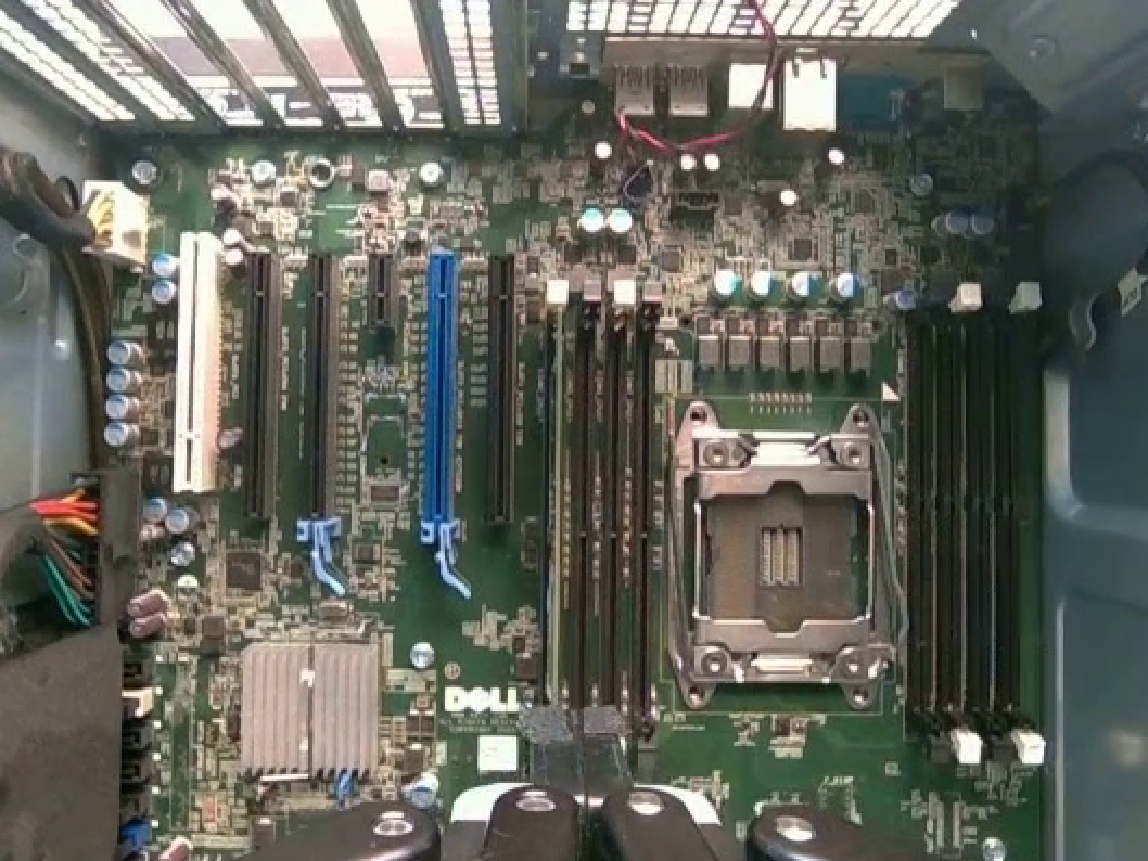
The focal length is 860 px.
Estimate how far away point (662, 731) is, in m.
0.290
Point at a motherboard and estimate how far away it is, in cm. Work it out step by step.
Pixel: (560, 421)
Opposite edges: (146, 494), (1038, 490)
Span in the image = √((1038 - 146)² + (494 - 490)²) = 892 px
True span ≈ 30.7 cm
Distance = focal length × true span / span in the image = 860 × 30.7 / 892 = 29.6 cm
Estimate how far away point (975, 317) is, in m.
0.291
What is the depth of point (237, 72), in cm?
25.0
